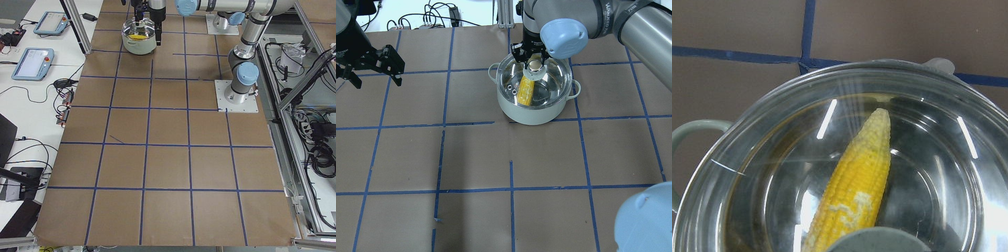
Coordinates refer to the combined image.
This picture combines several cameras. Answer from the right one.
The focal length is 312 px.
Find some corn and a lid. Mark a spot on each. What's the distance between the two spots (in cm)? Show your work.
Corn: pixel (857, 193), depth ≈ 23.7 cm
Lid: pixel (974, 197), depth ≈ 27.1 cm
Offset across the image ≈ 10.2 cm
Depth offset = 27.1 - 23.7 = 3.4 cm
Straight-line distance = √(offset across the image² + depth offset²) = √(10.2² + 3.4²) = 10.8 cm
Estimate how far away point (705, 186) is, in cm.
20.0
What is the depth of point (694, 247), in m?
0.200
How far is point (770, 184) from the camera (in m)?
0.268
